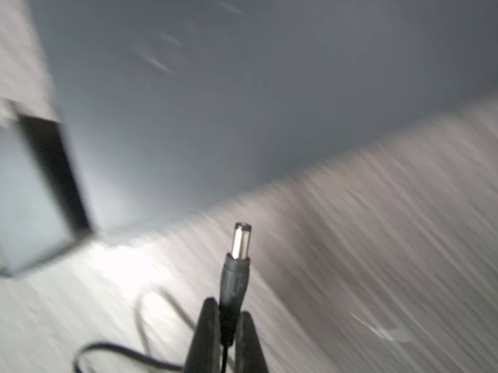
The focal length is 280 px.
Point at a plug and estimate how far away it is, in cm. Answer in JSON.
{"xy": [237, 254], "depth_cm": 8.4}
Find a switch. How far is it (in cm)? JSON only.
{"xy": [269, 62], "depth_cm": 9.3}
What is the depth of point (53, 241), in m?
0.103
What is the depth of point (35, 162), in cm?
10.5
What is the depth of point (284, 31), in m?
0.092
